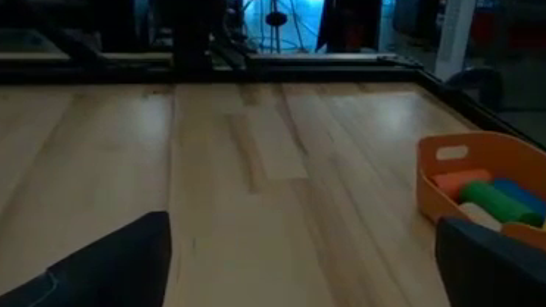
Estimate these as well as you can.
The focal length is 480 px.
Input: Can you measure the point at (21, 140) to the point at (2, 134)? Give it in centimetres. Number only.
Output: 3.0
Input: So how far away from us is the point at (370, 298) in this picture? Give it in centimetres. Number only.
Output: 32.4
Input: In terms of distance to the camera, which is greater: the point at (2, 134) or the point at (534, 102)?
Output: point at (534, 102)
Input: Quick one: the point at (262, 66) nearer the lens than the point at (21, 140)?
Output: No
Input: How far is the point at (424, 194) from me, looking through this camera? Give it in centimetres. Number only.
Output: 40.8
